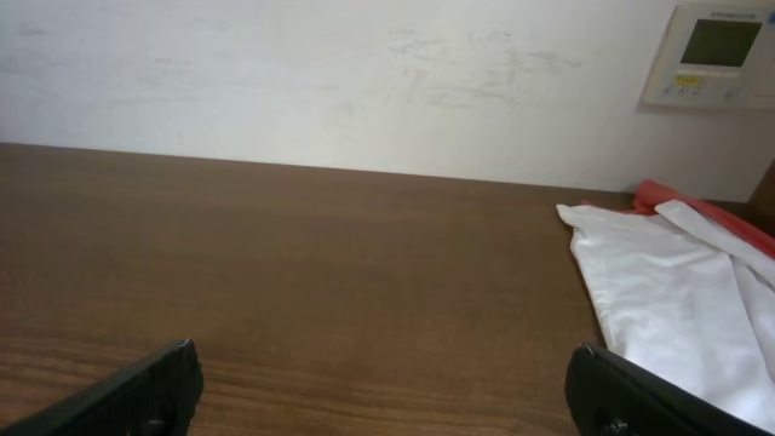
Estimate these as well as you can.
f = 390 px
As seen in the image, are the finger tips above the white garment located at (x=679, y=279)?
No.

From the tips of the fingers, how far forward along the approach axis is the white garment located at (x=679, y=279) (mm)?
Around 273 millimeters.

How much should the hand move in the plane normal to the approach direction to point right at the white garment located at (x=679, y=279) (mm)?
Right: 307 millimeters and down: 157 millimeters.

